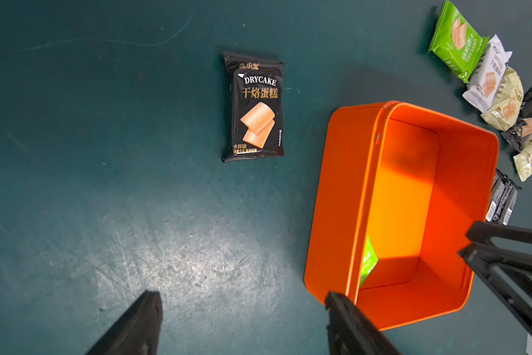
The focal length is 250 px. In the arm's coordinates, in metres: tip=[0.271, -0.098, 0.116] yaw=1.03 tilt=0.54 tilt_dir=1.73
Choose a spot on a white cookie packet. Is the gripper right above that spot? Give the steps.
White cookie packet: at (485, 80)
Spot straight below the gripper: (188, 224)
Offset right in the image ≈ 0.374 m
Offset up in the image ≈ 0.127 m
Image right, in the arm's axes = (cos(yaw), sin(yaw)) = (cos(1.03), sin(1.03)) = (0.515, 0.857)
Image up, in the arm's axes = (-sin(yaw), cos(yaw)) = (-0.857, 0.515)
Move = offset right · image right + offset up · image up = 0.374 · (0.515, 0.857) + 0.127 · (-0.857, 0.515) = (0.084, 0.386) m
New position = tip + move = (0.271, -0.098) + (0.084, 0.386) = (0.355, 0.288) m
Distance to move = √(0.084² + 0.386²) = 0.395 m
Lined up (within 0.02 m)? 0.395 ≥ 0.02, so no
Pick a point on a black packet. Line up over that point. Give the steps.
Black packet: at (256, 74)
Spot straight below the gripper: (188, 224)
Offset right in the image ≈ 0.050 m
Offset up in the image ≈ 0.106 m
Image right, in the arm's axes = (cos(yaw), sin(yaw)) = (cos(1.03), sin(1.03)) = (0.515, 0.857)
Image up, in the arm's axes = (-sin(yaw), cos(yaw)) = (-0.857, 0.515)
Move = offset right · image right + offset up · image up = 0.050 · (0.515, 0.857) + 0.106 · (-0.857, 0.515) = (-0.065, 0.097) m
New position = tip + move = (0.271, -0.098) + (-0.065, 0.097) = (0.206, -0.001) m
Distance to move = √((-0.065)² + 0.097²) = 0.117 m
Already lined up (within 0.02 m)? 0.117 ≥ 0.02, so no
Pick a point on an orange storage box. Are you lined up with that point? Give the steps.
Orange storage box: at (409, 165)
Spot straight below the gripper: (188, 224)
Offset right in the image ≈ 0.254 m
Offset up in the image ≈ 0.030 m
Image right, in the arm's axes = (cos(yaw), sin(yaw)) = (cos(1.03), sin(1.03)) = (0.515, 0.857)
Image up, in the arm's axes = (-sin(yaw), cos(yaw)) = (-0.857, 0.515)
Move = offset right · image right + offset up · image up = 0.254 · (0.515, 0.857) + 0.030 · (-0.857, 0.515) = (0.105, 0.233) m
New position = tip + move = (0.271, -0.098) + (0.105, 0.233) = (0.376, 0.135) m
Distance to move = √(0.105² + 0.233²) = 0.256 m
Lined up (within 0.02 m)? 0.256 ≥ 0.02, so no
